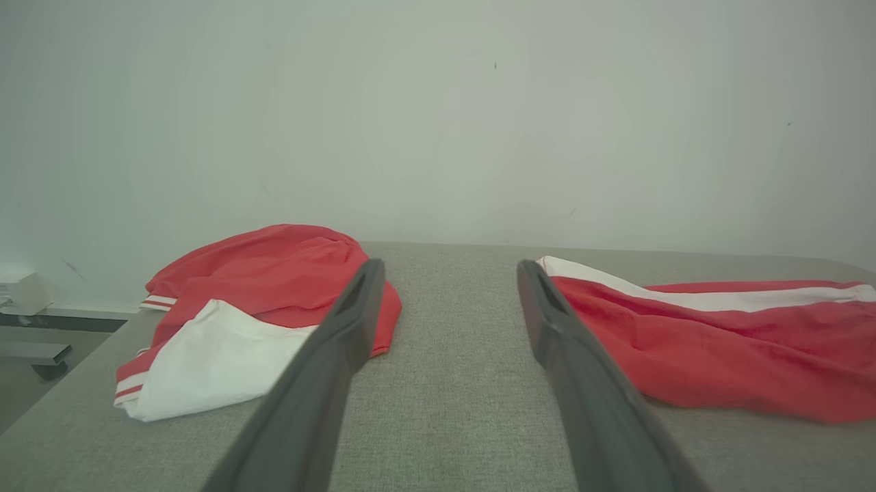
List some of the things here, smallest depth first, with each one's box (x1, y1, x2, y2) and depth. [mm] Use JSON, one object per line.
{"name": "red and white jacket", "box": [539, 256, 876, 423], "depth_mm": 259}
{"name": "red and white jacket", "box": [114, 225, 401, 420], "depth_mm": 284}

